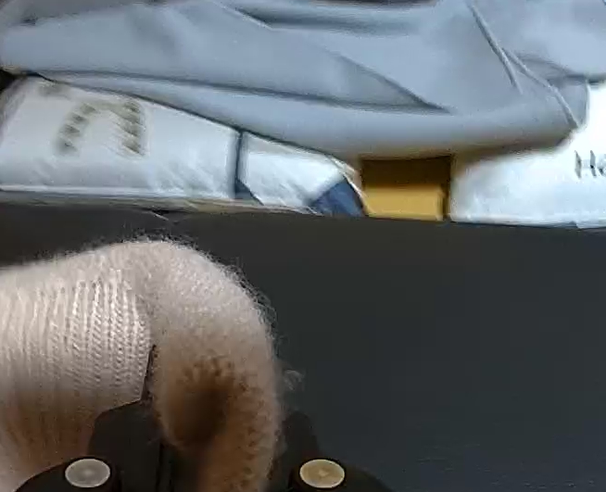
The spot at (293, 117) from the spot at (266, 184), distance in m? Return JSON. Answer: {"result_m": 0.074}
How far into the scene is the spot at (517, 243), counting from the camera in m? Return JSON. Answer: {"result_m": 0.317}
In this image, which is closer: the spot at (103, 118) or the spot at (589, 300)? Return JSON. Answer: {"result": "spot at (589, 300)"}
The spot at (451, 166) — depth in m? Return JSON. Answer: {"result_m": 0.586}
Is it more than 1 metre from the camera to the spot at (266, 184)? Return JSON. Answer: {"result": false}
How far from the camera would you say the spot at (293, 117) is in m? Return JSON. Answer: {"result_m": 0.566}
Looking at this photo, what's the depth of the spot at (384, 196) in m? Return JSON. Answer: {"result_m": 0.584}
